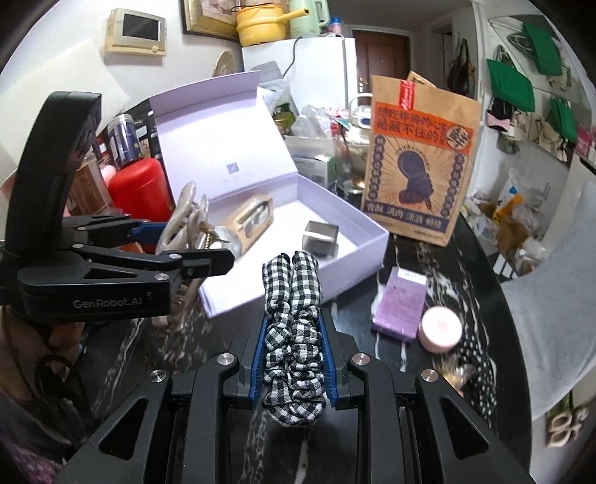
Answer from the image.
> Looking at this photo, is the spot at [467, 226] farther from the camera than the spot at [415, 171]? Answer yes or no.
Yes.
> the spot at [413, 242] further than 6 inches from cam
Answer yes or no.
Yes.
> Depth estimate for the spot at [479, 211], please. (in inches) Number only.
57.9
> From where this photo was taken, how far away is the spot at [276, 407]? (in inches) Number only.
3.3
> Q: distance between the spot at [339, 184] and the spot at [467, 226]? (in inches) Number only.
11.2
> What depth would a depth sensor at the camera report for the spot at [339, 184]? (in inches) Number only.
18.5
